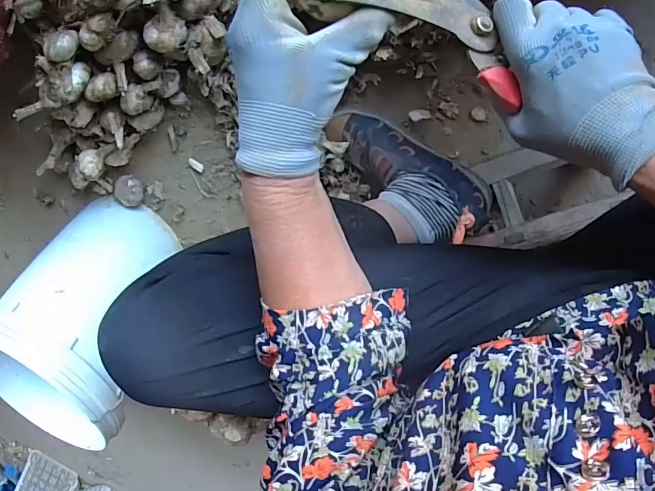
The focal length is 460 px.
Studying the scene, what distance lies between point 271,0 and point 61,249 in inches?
24.95

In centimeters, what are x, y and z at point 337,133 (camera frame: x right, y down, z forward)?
(0.9, -14.6, 59.1)

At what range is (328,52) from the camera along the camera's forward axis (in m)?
0.244

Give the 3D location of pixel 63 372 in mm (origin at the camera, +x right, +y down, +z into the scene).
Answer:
(-381, 156, 562)

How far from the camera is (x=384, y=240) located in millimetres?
486

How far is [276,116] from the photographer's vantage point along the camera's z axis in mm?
259

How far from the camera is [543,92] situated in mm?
232

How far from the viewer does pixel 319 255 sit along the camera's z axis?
298 mm

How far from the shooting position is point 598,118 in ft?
0.721

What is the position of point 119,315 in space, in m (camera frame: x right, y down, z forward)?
(-0.190, 0.055, 0.388)

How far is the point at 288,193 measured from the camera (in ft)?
0.919

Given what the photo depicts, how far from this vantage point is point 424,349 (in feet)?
1.152

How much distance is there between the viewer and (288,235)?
0.942ft
